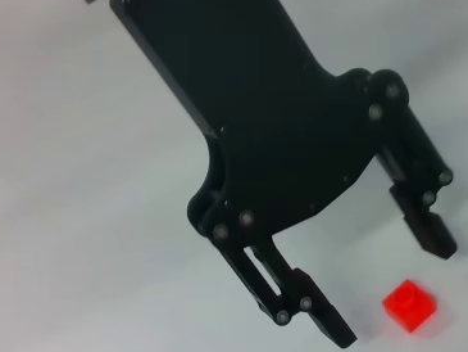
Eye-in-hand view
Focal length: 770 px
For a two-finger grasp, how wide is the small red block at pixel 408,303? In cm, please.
1.7
